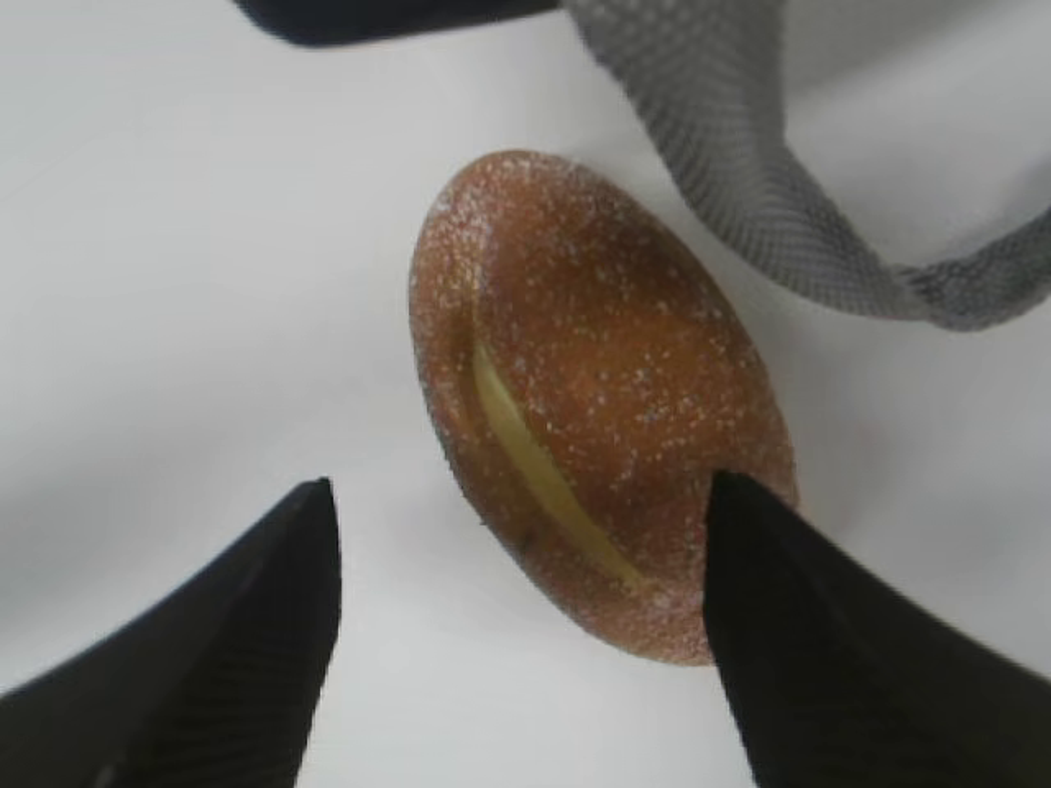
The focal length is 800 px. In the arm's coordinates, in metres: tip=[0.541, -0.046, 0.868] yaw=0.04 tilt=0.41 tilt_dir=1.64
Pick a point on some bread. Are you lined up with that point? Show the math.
Bread: pixel (593, 376)
Going straight down, the gripper lands at: (520, 499)
Offset right in the picture ≈ 0.013 m
Offset up in the picture ≈ 0.023 m
Picture right, in the arm's axes = (cos(yaw), sin(yaw)) = (cos(0.04), sin(0.04)) = (0.999, 0.040)
Picture up, in the arm's axes = (-sin(yaw), cos(yaw)) = (-0.040, 0.999)
Move = offset right × picture right + offset up × picture up = 0.013 × (0.999, 0.040) + 0.023 × (-0.040, 0.999) = (0.012, 0.023) m
New position = tip + move = (0.541, -0.046) + (0.012, 0.023) = (0.553, -0.023) m
Distance to move = √(0.012² + 0.023²) = 0.026 m
Lined up (within 0.02 m)? 0.026 ≥ 0.02, so no
